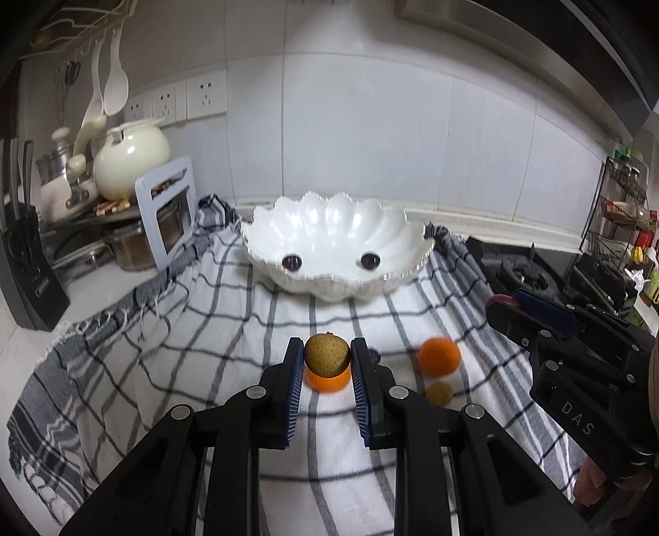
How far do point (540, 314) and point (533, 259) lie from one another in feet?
1.193

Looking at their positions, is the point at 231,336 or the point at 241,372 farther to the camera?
the point at 231,336

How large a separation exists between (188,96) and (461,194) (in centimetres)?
62.4

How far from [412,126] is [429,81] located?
11.0cm

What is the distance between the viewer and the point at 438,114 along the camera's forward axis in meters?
0.395

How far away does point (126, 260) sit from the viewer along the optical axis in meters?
0.355

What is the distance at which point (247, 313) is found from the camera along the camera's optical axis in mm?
308

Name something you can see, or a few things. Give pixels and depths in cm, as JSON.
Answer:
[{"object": "brown longan", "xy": [327, 355], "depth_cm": 11.2}]

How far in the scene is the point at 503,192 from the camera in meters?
0.493

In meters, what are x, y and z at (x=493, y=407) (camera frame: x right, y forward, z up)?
(0.177, 0.200, -0.136)

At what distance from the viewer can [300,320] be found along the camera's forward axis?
0.303 meters

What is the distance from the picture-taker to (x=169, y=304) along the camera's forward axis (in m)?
0.302

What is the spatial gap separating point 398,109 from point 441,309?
37.6 centimetres

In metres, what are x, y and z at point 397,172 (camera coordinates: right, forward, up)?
(0.147, 0.474, 0.221)

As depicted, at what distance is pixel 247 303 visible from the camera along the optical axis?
1.062ft

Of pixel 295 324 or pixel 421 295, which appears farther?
pixel 421 295

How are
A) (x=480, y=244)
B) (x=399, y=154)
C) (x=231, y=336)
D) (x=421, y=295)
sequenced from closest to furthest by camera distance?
(x=231, y=336) → (x=421, y=295) → (x=480, y=244) → (x=399, y=154)

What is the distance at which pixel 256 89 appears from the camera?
35.8 centimetres
